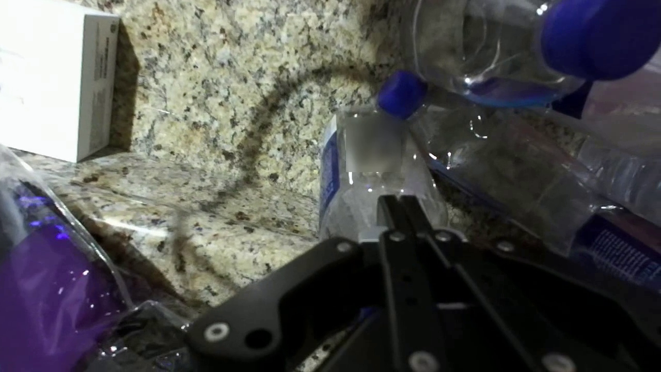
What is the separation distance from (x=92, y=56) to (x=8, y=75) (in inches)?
2.00

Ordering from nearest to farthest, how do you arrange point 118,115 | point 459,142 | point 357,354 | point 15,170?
1. point 357,354
2. point 15,170
3. point 459,142
4. point 118,115

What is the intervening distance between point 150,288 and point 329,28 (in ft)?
0.69

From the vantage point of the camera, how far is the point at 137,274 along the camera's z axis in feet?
0.69

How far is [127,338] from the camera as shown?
0.17 metres

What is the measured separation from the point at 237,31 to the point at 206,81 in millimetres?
45

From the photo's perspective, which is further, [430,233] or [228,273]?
[228,273]

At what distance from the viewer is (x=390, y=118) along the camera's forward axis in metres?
0.24

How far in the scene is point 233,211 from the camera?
26.0 cm

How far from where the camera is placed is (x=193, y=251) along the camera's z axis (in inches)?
8.17

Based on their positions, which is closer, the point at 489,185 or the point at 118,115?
the point at 489,185

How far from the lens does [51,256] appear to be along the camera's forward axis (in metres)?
0.17

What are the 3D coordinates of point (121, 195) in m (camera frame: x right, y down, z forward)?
(-0.122, 0.005, 0.219)

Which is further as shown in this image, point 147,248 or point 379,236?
point 147,248

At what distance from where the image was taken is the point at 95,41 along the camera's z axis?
0.817 ft

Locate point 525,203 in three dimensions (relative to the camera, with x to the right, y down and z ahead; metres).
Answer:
(0.147, 0.013, 0.290)

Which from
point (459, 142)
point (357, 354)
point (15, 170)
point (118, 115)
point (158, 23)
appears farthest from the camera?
point (118, 115)

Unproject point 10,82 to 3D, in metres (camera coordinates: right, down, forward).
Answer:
(-0.206, -0.067, 0.242)

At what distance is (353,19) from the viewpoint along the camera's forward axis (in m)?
0.28

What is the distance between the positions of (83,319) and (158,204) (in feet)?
0.26

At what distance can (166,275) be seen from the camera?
0.21 meters

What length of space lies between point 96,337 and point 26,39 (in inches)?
7.67

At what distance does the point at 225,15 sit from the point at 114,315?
0.21 m
